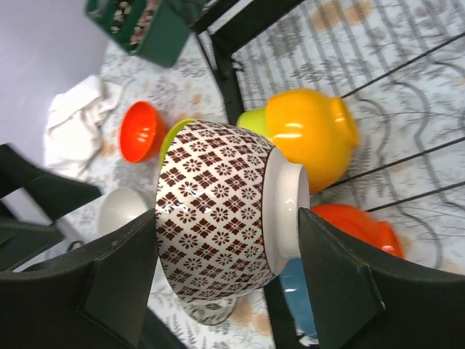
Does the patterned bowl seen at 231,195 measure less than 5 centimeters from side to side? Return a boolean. False
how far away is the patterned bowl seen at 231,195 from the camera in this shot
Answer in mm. 135 millimeters
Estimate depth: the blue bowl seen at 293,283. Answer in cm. 22.6 centimeters
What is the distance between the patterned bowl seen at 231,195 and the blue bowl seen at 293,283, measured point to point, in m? 0.128 meters
